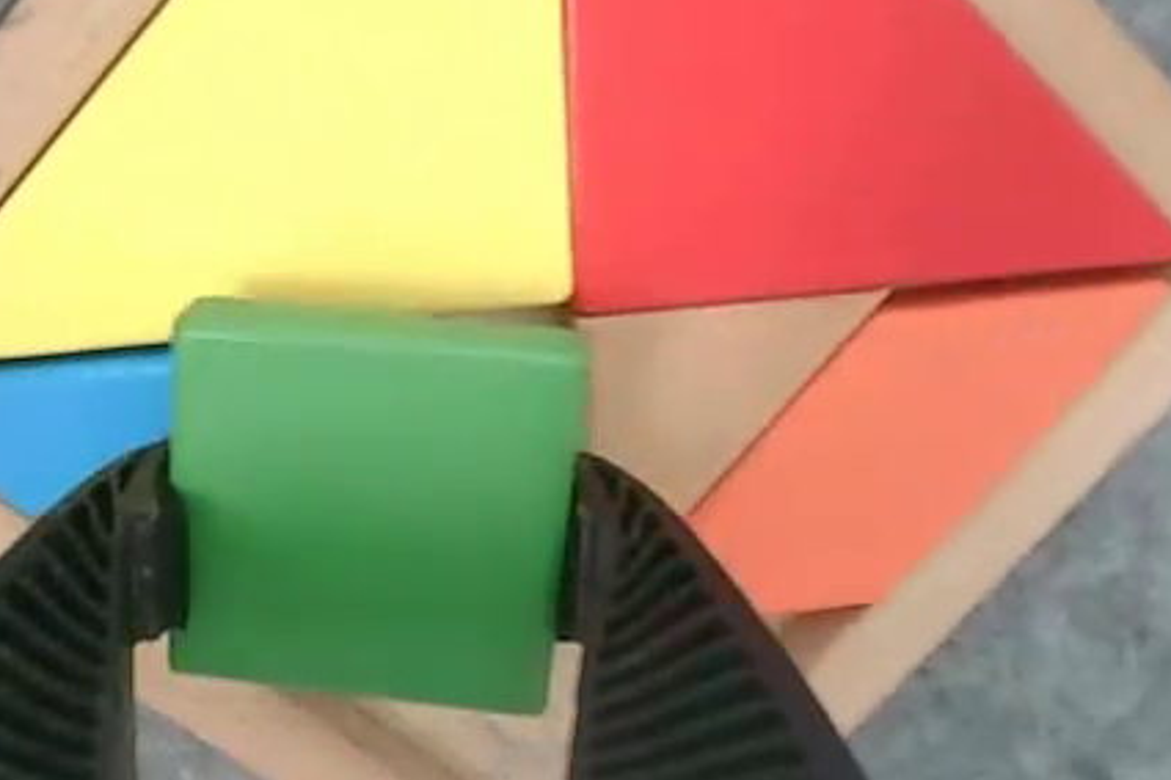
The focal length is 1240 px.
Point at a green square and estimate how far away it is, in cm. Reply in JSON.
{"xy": [376, 464], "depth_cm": 11.3}
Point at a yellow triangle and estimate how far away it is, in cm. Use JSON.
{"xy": [309, 75], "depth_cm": 12.2}
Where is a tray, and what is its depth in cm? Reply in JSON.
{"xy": [75, 48], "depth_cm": 11.9}
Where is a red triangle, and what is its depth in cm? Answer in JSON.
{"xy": [775, 48], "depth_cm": 12.5}
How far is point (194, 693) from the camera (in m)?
0.136
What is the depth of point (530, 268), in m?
0.129
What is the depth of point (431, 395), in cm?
11.1
